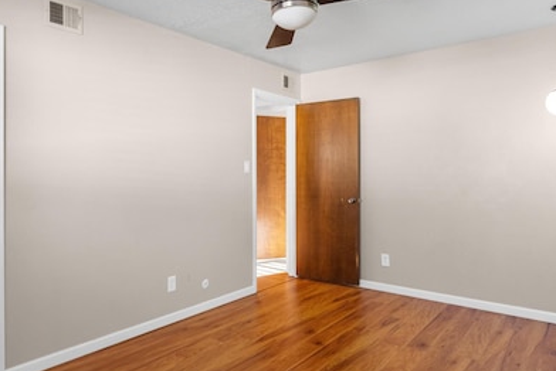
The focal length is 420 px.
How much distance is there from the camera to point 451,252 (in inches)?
162

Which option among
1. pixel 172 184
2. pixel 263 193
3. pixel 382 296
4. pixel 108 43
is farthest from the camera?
pixel 263 193

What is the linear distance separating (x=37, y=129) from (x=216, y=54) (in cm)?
184

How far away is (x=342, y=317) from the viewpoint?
3639mm

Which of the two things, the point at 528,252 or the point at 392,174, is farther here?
the point at 392,174

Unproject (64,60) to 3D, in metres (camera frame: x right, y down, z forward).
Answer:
(-1.42, -0.83, 2.62)

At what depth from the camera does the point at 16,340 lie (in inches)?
95.8

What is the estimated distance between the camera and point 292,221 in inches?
199

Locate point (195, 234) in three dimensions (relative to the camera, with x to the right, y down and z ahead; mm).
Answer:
(-743, 430, 3644)

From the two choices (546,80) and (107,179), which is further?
(546,80)

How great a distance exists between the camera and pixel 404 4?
2.98 meters

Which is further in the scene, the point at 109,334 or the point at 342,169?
the point at 342,169

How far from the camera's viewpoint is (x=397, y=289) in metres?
4.41

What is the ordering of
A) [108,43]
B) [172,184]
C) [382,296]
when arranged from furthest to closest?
[382,296] > [172,184] > [108,43]

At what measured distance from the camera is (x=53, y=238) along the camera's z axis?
2.60 metres

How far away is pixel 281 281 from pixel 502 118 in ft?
9.08

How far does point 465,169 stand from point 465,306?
1.26m

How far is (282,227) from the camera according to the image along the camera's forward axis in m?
6.26

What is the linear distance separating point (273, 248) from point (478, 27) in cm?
388

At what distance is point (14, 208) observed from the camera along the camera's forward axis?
2407 millimetres

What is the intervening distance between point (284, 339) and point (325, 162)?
2200mm

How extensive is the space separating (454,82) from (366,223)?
1.64 meters

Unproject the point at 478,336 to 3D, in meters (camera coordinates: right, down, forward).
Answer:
(1.50, 1.14, 3.33)
